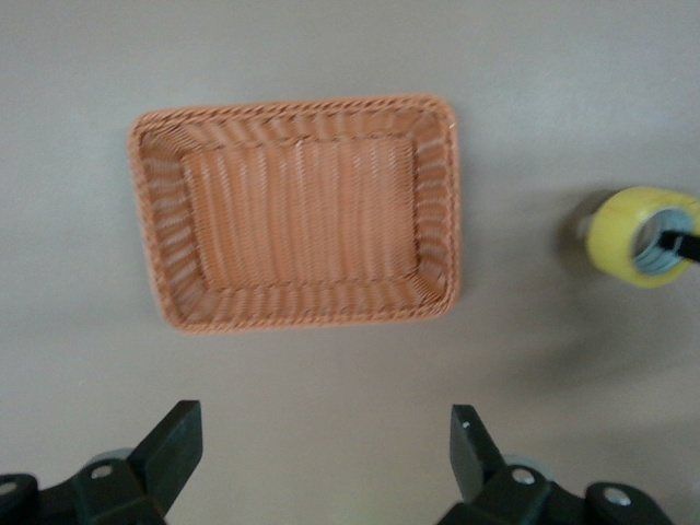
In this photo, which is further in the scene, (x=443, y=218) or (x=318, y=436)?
(x=318, y=436)

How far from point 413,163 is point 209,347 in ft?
1.158

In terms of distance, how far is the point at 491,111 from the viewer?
500 millimetres

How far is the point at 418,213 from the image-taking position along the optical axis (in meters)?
0.521

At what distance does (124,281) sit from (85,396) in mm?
176

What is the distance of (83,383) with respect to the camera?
1.854 feet

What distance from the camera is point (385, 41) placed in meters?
0.477

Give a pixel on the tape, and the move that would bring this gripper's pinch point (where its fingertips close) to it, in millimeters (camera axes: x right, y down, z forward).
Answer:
[625,235], offset (312, -97, 302)

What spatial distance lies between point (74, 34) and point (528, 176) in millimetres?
547

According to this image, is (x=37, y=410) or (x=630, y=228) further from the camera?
(x=37, y=410)

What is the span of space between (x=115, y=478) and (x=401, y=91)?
47.9 centimetres

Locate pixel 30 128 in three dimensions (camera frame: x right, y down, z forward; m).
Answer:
(-0.374, -0.161, 0.487)

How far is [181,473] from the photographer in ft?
0.438

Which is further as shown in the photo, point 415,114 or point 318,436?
point 318,436

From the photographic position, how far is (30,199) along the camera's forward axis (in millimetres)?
506

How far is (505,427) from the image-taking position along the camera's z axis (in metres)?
0.603

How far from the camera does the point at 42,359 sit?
1.820ft

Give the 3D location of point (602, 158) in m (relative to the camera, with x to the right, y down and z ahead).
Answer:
(0.307, -0.135, 0.519)
